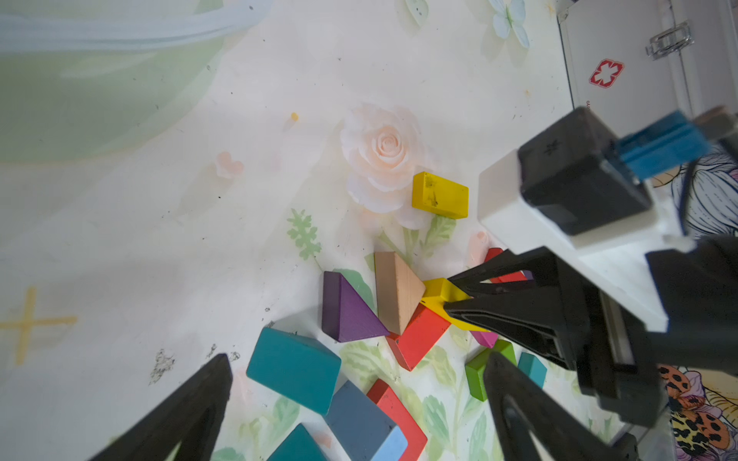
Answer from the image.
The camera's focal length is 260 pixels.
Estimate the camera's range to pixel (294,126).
0.197 meters.
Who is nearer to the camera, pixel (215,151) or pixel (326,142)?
Pixel (215,151).
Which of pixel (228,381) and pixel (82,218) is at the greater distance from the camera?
Pixel (82,218).
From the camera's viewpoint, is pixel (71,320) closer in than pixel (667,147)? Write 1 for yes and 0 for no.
0
